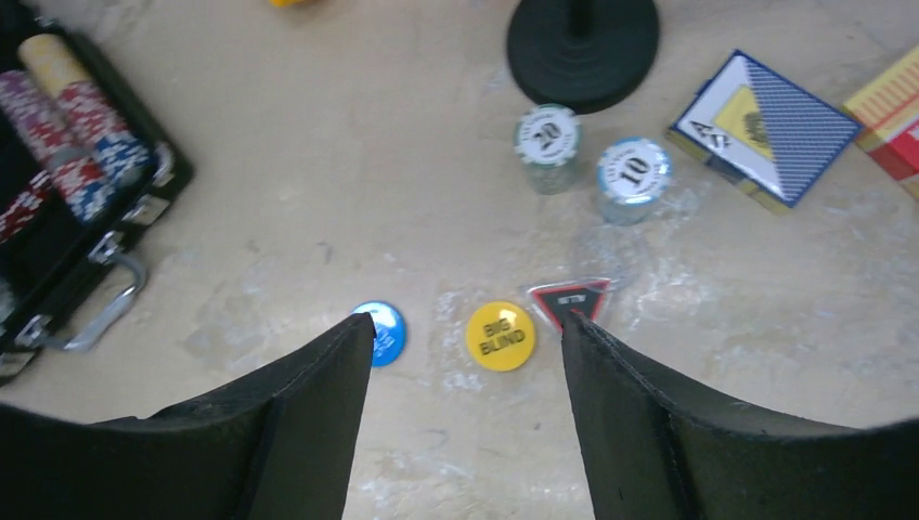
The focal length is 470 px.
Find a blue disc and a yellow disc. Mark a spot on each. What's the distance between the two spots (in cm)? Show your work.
Blue disc: at (387, 319), depth ≈ 35.9 cm
Yellow disc: at (499, 329), depth ≈ 33.9 cm
Difference across the image ≈ 8.4 cm
Depth difference = 35.9 − 33.9 = 2.0 cm
Straight-line distance = √(difference across the image² + depth difference²) = √(8.4² + 2.0²) = 8.6 cm
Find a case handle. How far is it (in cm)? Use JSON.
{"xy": [33, 338], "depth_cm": 40.5}
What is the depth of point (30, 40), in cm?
41.5
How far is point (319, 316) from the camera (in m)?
0.38
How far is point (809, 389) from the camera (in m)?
0.29
